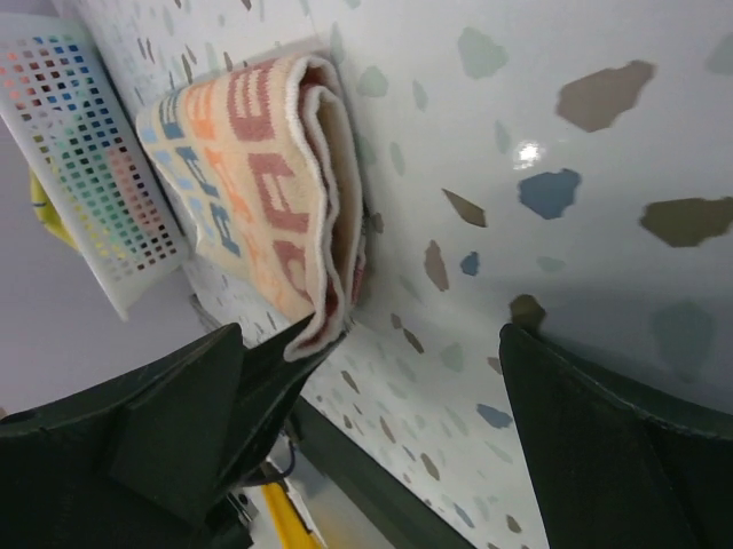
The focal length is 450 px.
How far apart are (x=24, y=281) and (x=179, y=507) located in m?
0.72

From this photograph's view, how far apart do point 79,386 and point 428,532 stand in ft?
2.15

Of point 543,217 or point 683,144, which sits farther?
point 543,217

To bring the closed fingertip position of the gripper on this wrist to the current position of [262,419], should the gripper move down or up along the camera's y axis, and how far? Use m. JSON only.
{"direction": "down", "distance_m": 0.036}

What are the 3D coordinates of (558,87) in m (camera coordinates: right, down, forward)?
(0.040, -0.043, 0.099)

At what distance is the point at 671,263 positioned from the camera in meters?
0.10

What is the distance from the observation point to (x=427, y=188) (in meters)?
0.15

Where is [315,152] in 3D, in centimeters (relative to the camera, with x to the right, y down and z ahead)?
(-2.2, -4.6, 16.2)

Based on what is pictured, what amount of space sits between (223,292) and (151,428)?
454 mm

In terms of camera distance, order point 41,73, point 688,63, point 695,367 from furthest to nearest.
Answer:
point 41,73, point 695,367, point 688,63

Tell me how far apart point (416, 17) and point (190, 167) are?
21.4 centimetres

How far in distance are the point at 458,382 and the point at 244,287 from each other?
0.945 ft

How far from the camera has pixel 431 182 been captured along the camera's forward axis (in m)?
0.15

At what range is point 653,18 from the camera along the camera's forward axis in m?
0.08

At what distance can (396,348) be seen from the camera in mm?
224

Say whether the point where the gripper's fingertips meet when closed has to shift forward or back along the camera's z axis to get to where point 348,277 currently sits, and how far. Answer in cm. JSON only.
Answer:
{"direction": "forward", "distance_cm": 4.1}

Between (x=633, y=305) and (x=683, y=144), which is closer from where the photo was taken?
(x=683, y=144)

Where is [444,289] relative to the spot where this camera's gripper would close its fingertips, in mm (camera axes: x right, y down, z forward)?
(27, -15, 19)

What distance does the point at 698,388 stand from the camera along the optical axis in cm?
10.5

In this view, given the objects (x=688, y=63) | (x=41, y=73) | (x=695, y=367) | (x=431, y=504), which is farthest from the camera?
(x=41, y=73)

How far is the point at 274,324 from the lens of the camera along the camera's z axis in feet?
1.32

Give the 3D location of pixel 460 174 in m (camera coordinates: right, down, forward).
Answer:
(0.025, -0.032, 0.135)

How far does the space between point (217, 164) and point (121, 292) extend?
0.34 m

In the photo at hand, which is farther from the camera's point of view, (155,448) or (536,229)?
(536,229)

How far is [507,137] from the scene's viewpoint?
0.378 ft

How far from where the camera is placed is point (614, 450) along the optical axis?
80 millimetres

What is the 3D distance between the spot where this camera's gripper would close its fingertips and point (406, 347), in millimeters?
69
